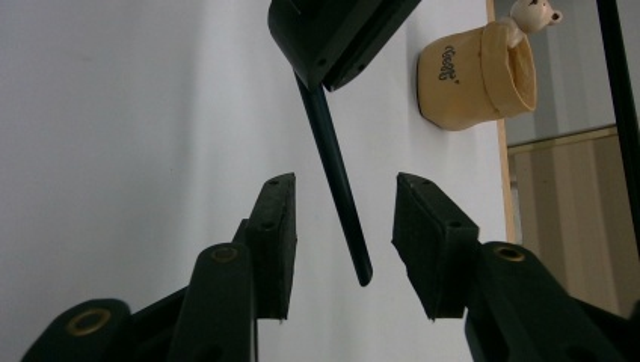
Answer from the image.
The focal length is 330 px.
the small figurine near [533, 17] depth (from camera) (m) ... 0.234
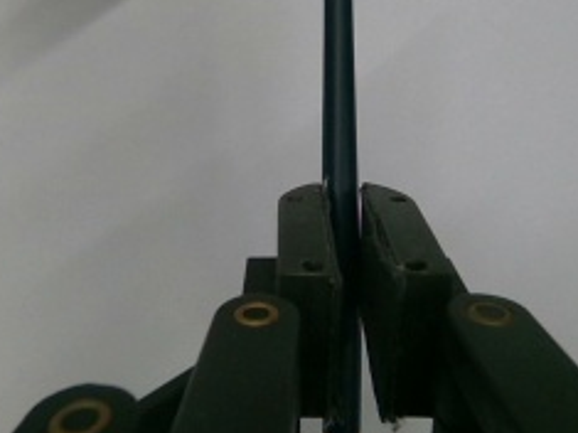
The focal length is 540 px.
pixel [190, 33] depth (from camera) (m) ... 0.174
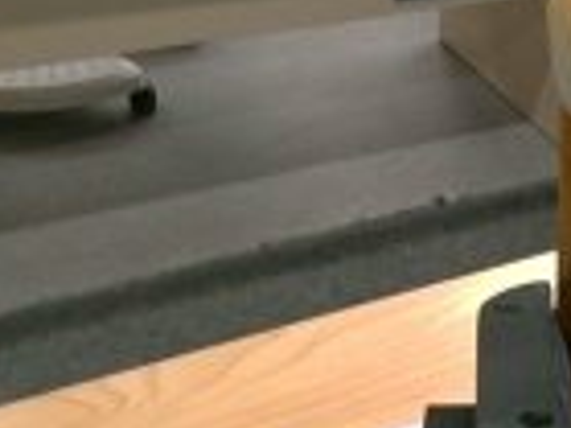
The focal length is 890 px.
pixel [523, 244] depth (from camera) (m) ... 1.462
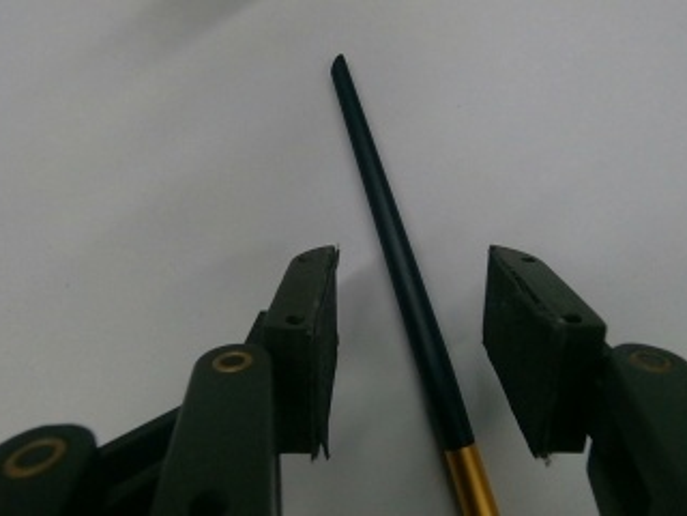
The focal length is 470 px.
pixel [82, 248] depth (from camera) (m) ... 0.133
